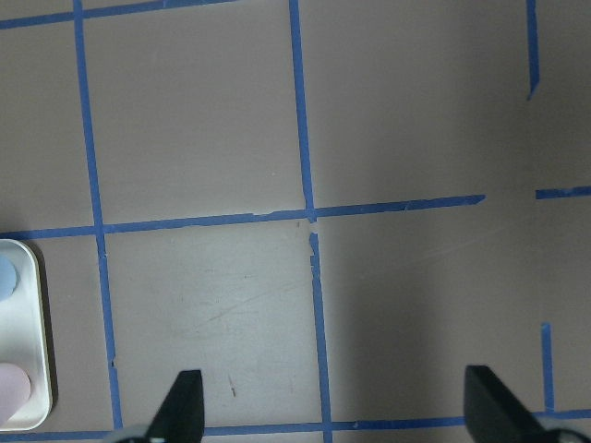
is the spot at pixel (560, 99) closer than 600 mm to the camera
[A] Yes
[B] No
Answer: A
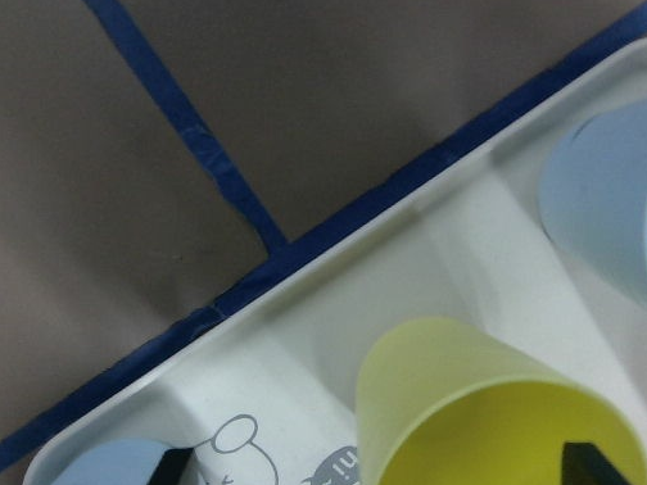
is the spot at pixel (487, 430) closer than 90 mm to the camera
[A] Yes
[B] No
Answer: B
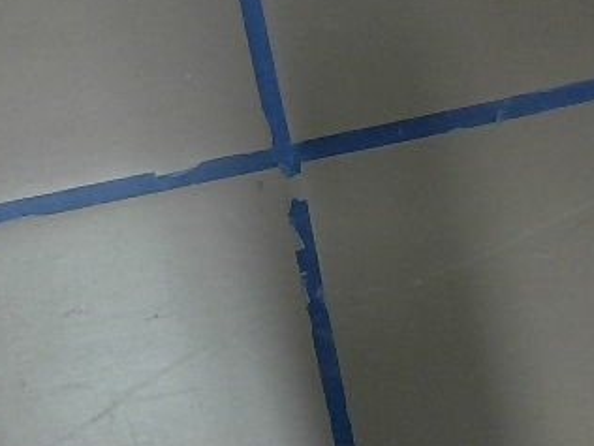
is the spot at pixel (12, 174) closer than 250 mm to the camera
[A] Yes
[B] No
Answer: B
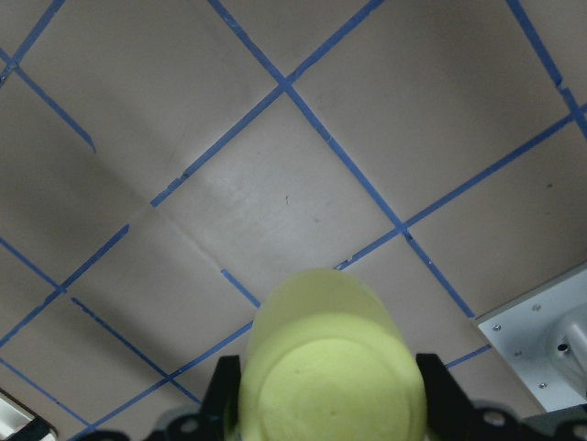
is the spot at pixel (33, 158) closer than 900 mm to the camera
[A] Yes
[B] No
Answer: A
